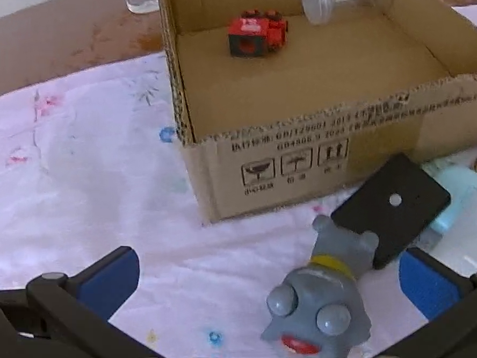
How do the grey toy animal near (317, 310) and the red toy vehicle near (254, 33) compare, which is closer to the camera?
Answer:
grey toy animal
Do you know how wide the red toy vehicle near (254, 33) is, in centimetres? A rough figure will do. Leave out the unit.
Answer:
6
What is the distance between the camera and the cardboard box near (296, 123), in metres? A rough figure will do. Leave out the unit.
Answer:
0.22
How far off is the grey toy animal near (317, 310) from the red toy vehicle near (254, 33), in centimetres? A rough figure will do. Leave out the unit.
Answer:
26
